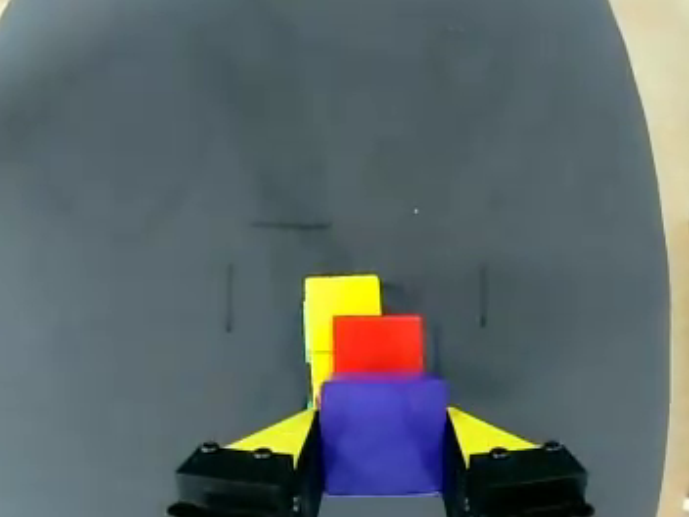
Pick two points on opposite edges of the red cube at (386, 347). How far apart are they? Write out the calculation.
True size ≈ 3.0 cm
Opposite edges: (331, 347), (423, 347)
Apparent size = 423 - 331 = 92 px
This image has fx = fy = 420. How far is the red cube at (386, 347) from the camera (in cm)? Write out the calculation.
Distance from the camera = focal length * true size / apparent size = 420 * 3.0 / 92 = 13.7 cm
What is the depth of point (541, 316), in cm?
27.5
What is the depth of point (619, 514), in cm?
26.2
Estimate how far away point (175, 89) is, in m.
0.25
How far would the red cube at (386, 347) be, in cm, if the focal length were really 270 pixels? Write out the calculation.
Distance from the camera = focal length * true size / apparent size = 270 * 3.0 / 92 = 8.8 cm
